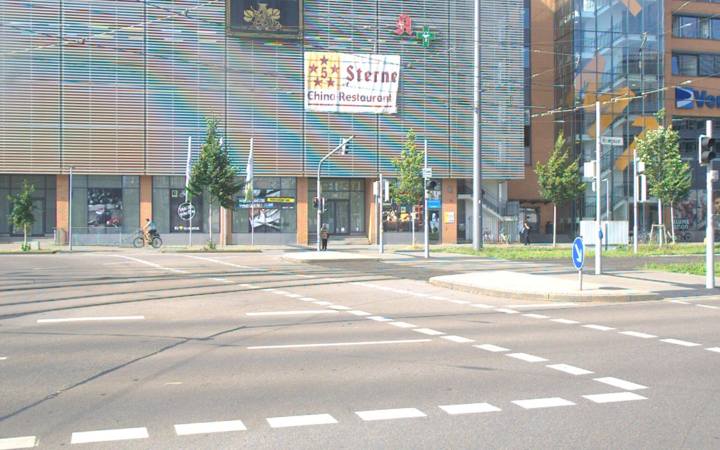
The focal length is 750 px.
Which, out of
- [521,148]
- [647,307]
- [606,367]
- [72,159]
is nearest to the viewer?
[606,367]

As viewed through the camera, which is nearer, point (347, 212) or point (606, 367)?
point (606, 367)

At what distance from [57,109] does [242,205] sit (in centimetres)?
1352

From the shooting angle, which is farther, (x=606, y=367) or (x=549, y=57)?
(x=549, y=57)

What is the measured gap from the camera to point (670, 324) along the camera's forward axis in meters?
10.8

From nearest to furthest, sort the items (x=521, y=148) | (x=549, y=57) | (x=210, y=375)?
(x=210, y=375) → (x=521, y=148) → (x=549, y=57)

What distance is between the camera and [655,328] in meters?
10.4

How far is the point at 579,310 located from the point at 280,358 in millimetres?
6174

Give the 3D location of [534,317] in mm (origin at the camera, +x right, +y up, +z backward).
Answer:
(2670, -1342, -11489)

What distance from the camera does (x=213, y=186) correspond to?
4415 cm

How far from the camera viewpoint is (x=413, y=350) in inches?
337

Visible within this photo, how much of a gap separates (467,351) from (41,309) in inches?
288

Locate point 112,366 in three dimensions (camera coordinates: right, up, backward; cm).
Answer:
(-246, -134, -752)

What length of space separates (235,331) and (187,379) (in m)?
2.96

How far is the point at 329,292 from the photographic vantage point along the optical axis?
14878 millimetres

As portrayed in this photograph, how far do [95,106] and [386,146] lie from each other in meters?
20.1

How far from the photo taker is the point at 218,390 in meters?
6.47

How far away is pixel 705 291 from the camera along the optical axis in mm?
15075

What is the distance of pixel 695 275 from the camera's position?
60.7ft

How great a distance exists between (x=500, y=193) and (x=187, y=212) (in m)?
24.3

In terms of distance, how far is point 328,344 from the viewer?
8.91 meters

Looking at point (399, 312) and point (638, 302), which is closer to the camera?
point (399, 312)

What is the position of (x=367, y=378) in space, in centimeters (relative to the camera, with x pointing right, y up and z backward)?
(7, -136, -702)
